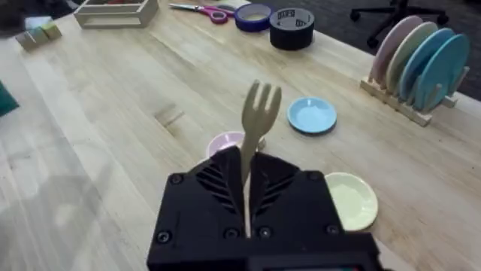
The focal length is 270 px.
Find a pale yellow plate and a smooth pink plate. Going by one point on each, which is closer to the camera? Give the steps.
Pale yellow plate: at (353, 195), depth ~ 36.1 cm
Smooth pink plate: at (408, 23), depth ~ 40.7 cm
Comparison: 36.1 < 40.7
Closer to the camera: pale yellow plate
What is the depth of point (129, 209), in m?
0.382
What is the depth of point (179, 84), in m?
0.547
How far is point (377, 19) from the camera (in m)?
2.235
